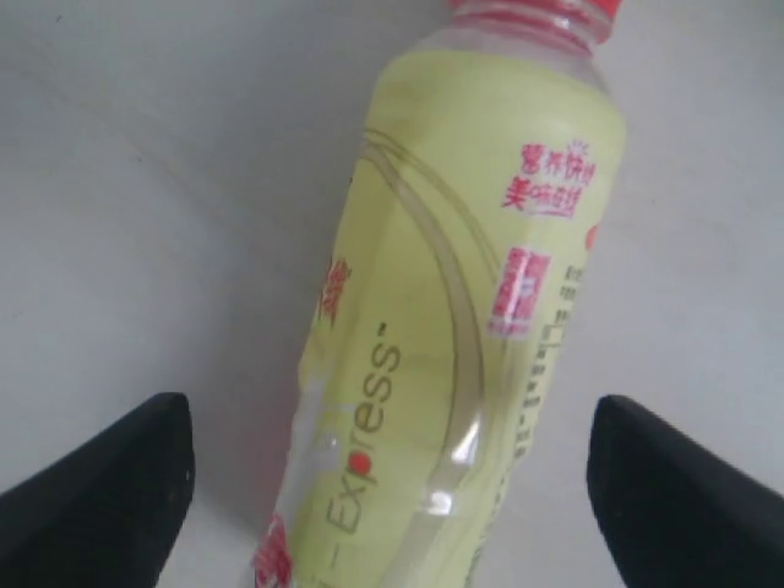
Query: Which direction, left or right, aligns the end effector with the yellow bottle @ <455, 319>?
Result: Right, as far as I can tell.
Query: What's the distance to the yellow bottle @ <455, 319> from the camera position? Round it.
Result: Roughly 13 centimetres from the viewpoint.
